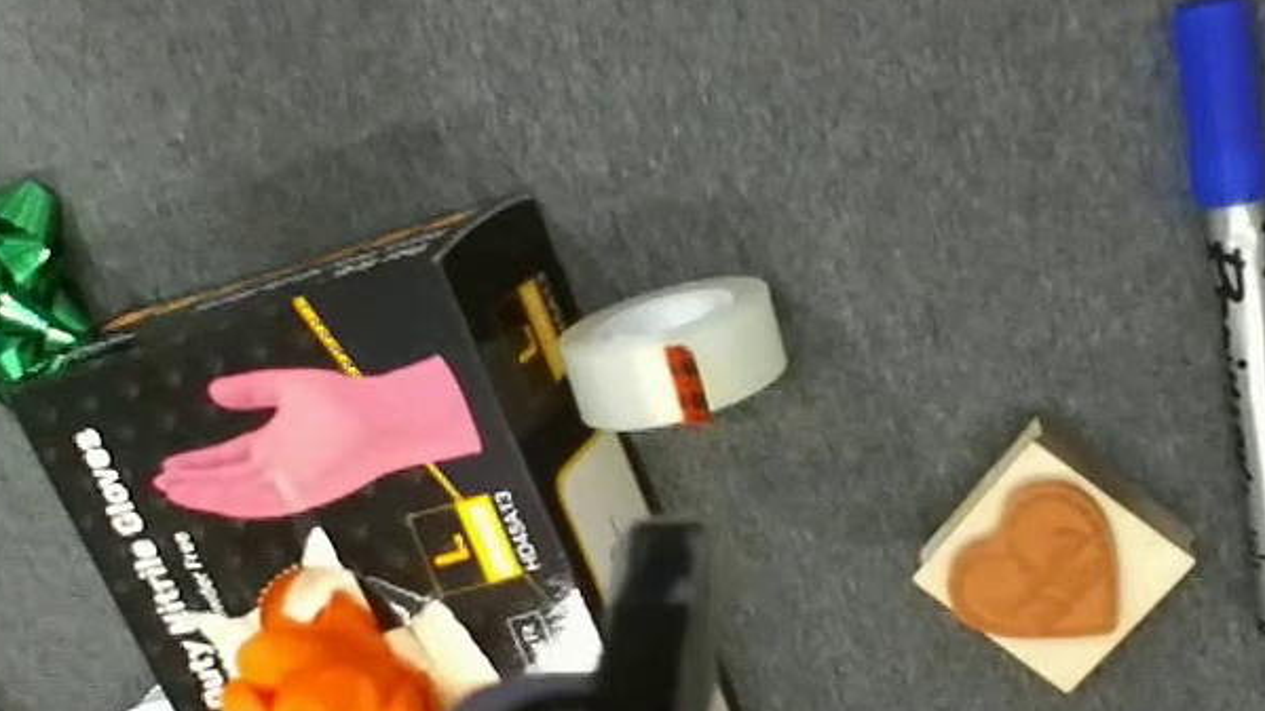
For it to be horizontally centred in the picture, the heart would have to travel to the left.
The heart at [1042, 568] is offset from the marker at [1211, 26], in the camera's directions, by 1.2 inches left, 4.9 inches down and 2.3 inches forward.
